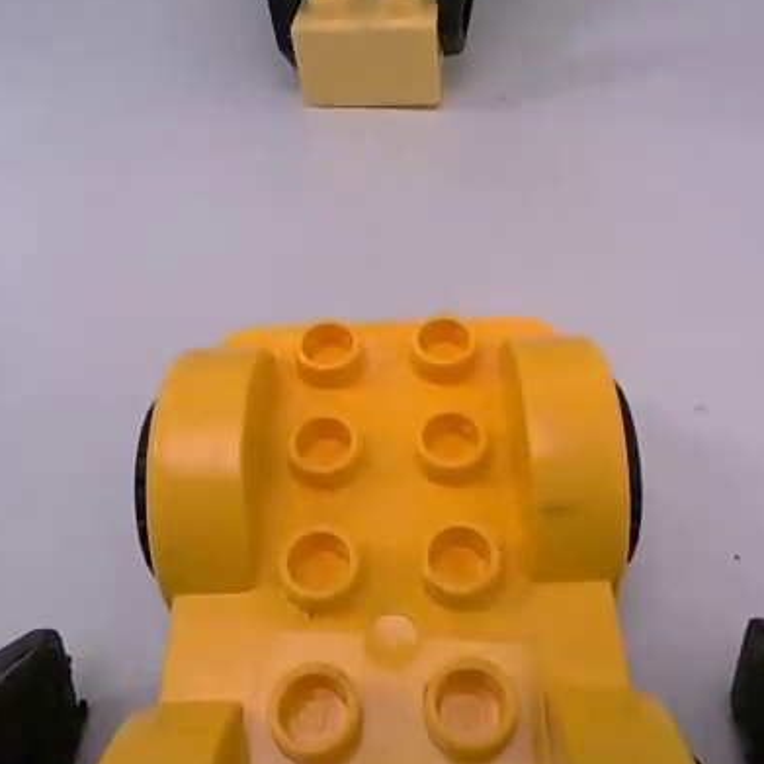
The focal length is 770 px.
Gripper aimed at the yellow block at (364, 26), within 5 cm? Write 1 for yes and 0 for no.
0

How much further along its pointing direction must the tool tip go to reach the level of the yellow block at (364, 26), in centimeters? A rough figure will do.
Approximately 11 cm.

